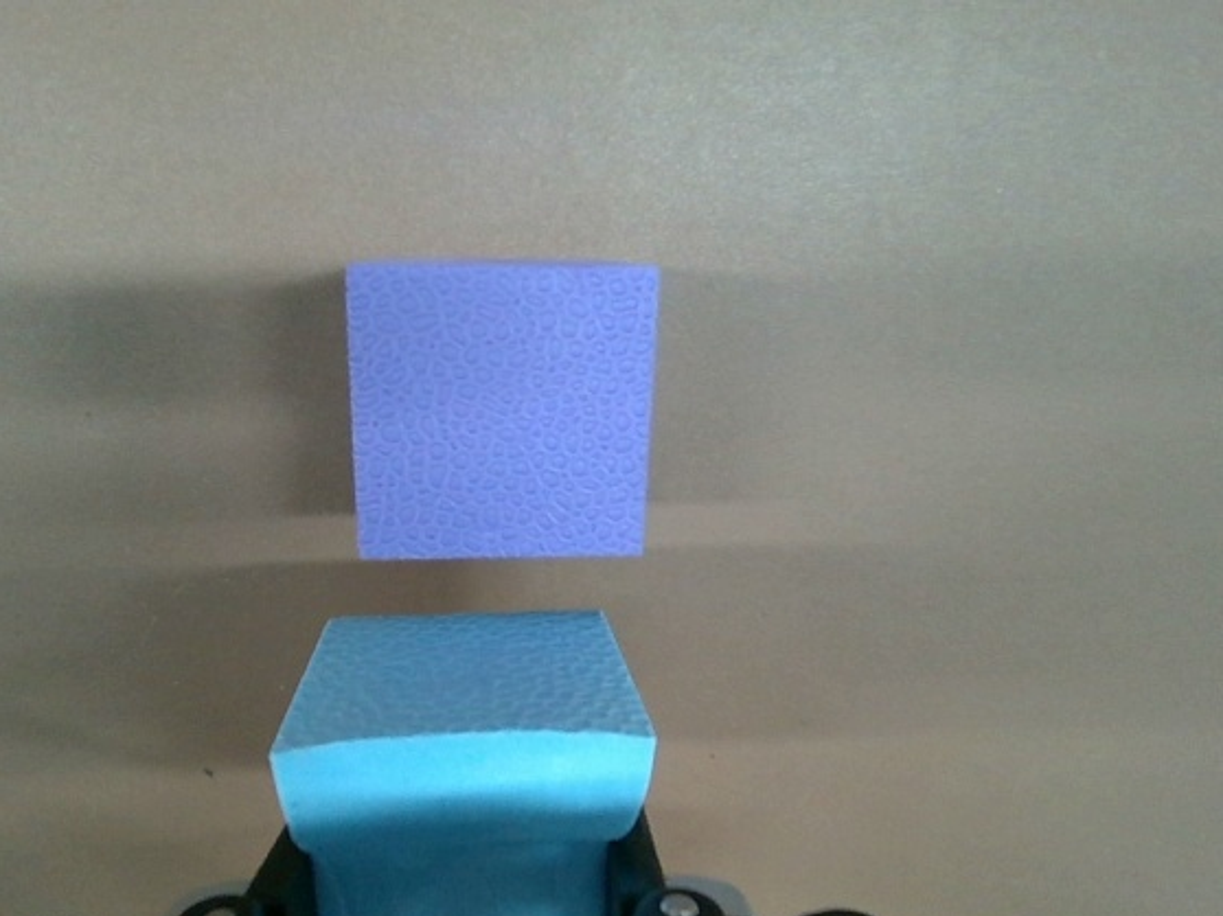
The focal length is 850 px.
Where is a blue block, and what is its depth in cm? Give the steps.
Position in the image: (500, 373)
Edges: (351, 409), (649, 409)
Size in the image = 649 - 351 = 298 px
True size: about 5.6 cm
Depth = focal length * true size / size in the image = 850 * 5.6 / 298 = 16.0 cm
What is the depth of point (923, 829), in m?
0.280
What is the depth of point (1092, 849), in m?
0.287
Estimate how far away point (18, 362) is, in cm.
21.4
